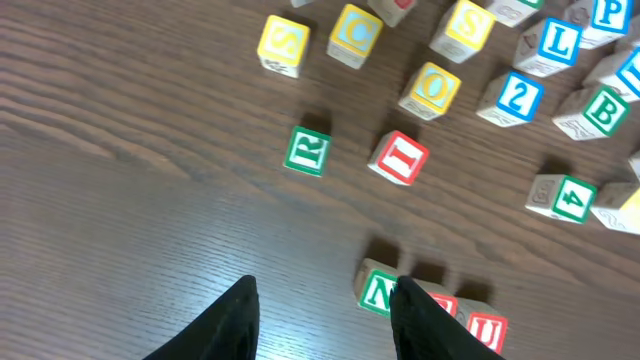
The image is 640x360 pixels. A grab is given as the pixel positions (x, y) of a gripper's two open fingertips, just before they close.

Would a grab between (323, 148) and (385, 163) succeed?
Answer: No

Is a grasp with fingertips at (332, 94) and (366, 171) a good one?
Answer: No

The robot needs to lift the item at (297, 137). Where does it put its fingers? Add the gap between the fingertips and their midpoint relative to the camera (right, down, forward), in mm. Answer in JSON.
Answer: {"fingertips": [[276, 144], [338, 162]], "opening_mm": 50, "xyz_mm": [-12, -21, 253]}

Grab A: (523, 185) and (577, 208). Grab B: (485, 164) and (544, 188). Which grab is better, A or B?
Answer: A

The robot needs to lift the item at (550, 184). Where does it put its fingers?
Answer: [[516, 218], [583, 173]]

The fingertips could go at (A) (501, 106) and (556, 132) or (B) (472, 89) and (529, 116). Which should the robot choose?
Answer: B

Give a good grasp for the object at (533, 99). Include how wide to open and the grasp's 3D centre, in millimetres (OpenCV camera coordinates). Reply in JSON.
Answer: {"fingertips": [[463, 80], [538, 125]], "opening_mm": 73, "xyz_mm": [145, -62, 262]}

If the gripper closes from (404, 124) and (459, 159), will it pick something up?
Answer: No

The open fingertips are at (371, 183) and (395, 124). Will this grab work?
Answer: Yes

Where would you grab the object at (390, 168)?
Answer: [[364, 141], [421, 176]]

